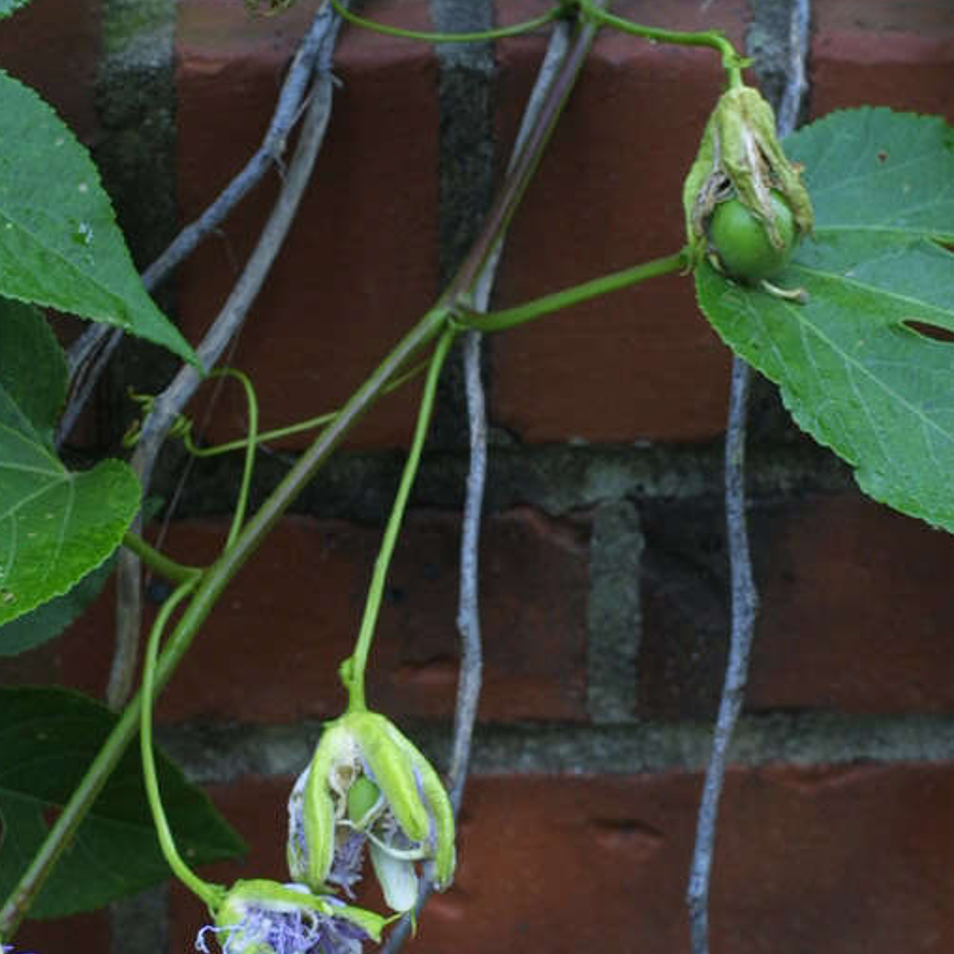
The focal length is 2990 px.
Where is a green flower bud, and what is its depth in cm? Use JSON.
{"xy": [370, 812], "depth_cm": 62.8}
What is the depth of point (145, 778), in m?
0.678
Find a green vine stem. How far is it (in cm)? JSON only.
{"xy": [393, 524], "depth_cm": 66.2}
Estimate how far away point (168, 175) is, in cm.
73.8
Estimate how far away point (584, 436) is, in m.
0.759
